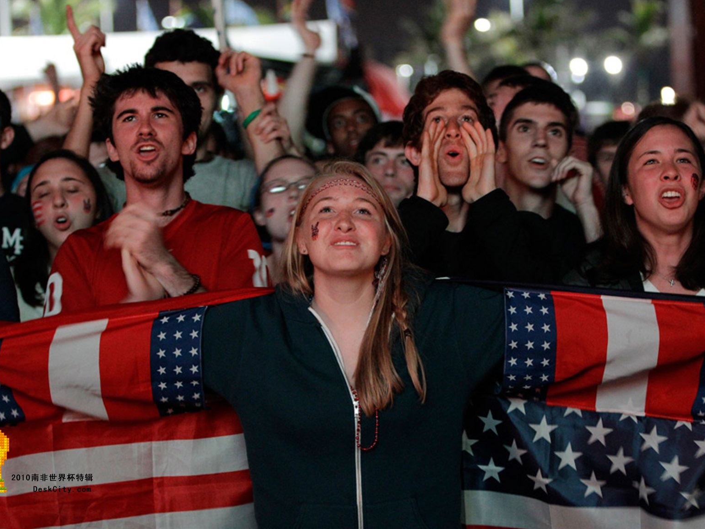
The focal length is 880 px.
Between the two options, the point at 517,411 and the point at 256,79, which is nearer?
the point at 517,411

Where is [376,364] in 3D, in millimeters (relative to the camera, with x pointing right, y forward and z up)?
(72, 2634, -297)

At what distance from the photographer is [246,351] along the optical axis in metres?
2.69

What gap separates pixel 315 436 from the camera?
2.58m

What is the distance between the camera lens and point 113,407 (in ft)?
9.56

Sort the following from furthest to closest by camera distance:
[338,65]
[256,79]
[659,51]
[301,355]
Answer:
[659,51]
[338,65]
[256,79]
[301,355]

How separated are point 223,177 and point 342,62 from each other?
1060 centimetres

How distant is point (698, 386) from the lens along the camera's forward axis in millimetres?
2773

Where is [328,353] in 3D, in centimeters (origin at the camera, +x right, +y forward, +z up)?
(-7, 267, -27)

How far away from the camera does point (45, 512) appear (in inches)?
120

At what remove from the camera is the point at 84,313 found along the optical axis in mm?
2945

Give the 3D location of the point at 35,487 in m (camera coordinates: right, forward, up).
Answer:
(-1.10, 3.06, -0.77)

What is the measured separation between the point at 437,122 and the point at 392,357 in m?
1.33

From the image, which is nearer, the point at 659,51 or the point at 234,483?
the point at 234,483

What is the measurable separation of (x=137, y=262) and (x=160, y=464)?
71 cm

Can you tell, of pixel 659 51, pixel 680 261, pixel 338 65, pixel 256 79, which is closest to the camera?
pixel 680 261

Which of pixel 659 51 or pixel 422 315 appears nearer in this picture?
pixel 422 315

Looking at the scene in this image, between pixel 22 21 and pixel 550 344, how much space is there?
4908cm

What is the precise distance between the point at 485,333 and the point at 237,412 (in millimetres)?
812

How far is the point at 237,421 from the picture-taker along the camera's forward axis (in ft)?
9.93

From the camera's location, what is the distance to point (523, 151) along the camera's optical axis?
4.22 metres

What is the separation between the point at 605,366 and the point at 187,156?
190 cm

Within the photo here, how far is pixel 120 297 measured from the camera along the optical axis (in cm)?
322
